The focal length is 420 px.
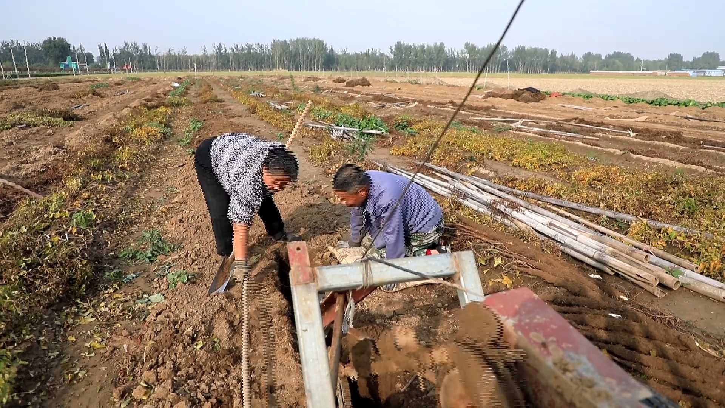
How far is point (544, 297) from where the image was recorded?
12.6 feet

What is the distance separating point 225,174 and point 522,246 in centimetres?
328

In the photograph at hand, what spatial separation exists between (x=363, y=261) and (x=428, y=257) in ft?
0.97

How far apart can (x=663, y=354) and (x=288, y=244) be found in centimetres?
307

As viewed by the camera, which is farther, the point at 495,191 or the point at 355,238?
the point at 495,191

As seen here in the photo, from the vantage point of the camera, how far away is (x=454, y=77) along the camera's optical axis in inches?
2356

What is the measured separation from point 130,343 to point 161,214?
3.13 m

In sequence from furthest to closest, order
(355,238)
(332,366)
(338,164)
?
(338,164)
(355,238)
(332,366)

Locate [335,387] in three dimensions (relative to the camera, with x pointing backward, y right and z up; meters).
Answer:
(-1.87, -0.12, -0.82)

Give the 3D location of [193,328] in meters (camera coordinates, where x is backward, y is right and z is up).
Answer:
(-3.28, -1.33, -0.98)

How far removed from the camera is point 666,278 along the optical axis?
4.16 meters

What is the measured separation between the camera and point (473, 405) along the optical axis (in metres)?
1.30

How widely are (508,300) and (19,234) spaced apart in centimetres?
497

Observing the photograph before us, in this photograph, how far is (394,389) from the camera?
2715mm

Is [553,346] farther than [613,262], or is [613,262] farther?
[613,262]

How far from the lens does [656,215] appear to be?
5855mm

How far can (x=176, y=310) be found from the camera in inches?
140

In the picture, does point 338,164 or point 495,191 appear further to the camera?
point 338,164

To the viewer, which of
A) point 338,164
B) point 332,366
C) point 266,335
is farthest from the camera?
point 338,164

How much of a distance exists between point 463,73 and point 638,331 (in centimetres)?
8147

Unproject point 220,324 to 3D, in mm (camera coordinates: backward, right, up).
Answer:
(-3352, -1138, -968)

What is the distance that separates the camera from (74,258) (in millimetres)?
4156

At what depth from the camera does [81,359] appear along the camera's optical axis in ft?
9.91
